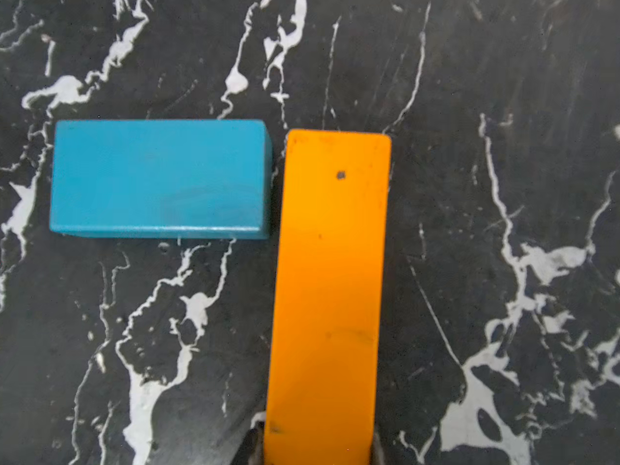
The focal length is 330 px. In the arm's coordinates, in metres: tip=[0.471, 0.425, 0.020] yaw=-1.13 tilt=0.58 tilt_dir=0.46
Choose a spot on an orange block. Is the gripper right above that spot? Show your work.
Orange block: pixel (328, 303)
Where the gripper would land: (321, 443)
Error right in the picture ≈ 0.001 m
Error up in the picture ≈ 0.038 m
Picture right, in the arm's axes = (cos(yaw), sin(yaw)) = (cos(-1.13), sin(-1.13)) = (0.427, -0.904)
Picture up, in the arm's axes = (-sin(yaw), cos(yaw)) = (0.904, 0.427)
Move = error right * picture right + error up * picture up = 0.001 * (0.427, -0.904) + 0.038 * (0.904, 0.427) = (0.035, 0.015) m
Goal = tip + move = (0.471, 0.425) + (0.035, 0.015) = (0.506, 0.440) m
Distance to move = sqrt(0.035^2 + 0.015^2) = 0.038 m
Lined up (within 0.02 m)? 0.038 >= 0.02, so no
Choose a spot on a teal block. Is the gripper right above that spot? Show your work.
Teal block: pixel (160, 178)
Where the gripper would land: (321, 443)
Error right in the picture ≈ -0.044 m
Error up in the picture ≈ 0.069 m
Picture right, in the arm's axes = (cos(yaw), sin(yaw)) = (cos(-1.13), sin(-1.13)) = (0.427, -0.904)
Picture up, in the arm's axes = (-sin(yaw), cos(yaw)) = (0.904, 0.427)
Move = error right * picture right + error up * picture up = -0.044 * (0.427, -0.904) + 0.069 * (0.904, 0.427) = (0.044, 0.069) m
Goal = tip + move = (0.471, 0.425) + (0.044, 0.069) = (0.515, 0.494) m
Distance to move = sqrt(0.044^2 + 0.069^2) = 0.082 m
Lined up (within 0.02 m)? 0.082 >= 0.02, so no
